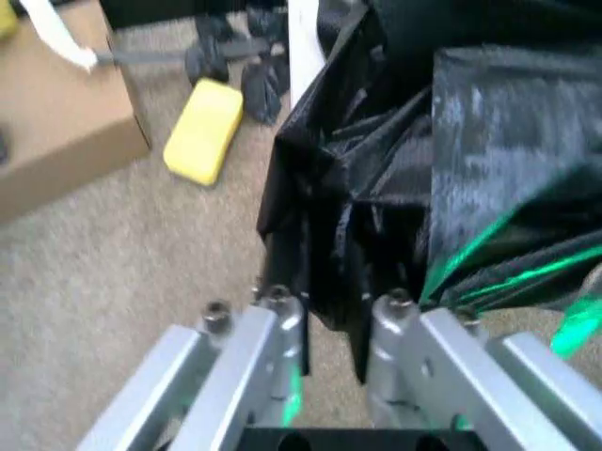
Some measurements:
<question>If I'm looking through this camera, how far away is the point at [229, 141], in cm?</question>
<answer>45.2</answer>
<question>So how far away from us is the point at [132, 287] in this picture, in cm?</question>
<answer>39.3</answer>
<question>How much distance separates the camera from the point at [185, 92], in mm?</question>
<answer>490</answer>
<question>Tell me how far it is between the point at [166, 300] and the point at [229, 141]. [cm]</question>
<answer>18.8</answer>
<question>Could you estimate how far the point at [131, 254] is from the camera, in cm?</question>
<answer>40.8</answer>
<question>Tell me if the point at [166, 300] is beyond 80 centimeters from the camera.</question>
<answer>no</answer>
